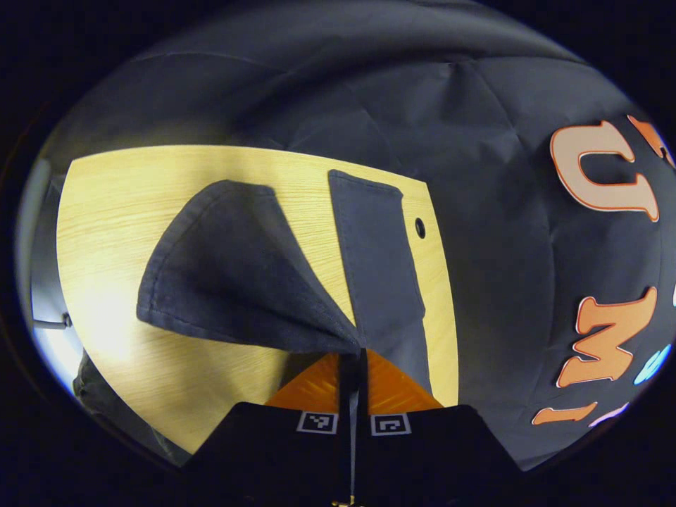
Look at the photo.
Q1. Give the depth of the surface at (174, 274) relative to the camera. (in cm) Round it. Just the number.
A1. 17

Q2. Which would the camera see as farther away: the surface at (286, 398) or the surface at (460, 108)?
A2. surface at (460, 108)

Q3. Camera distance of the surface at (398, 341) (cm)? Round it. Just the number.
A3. 40

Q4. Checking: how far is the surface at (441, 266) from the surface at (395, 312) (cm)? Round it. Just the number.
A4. 34

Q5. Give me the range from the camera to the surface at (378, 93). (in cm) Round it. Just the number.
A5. 53

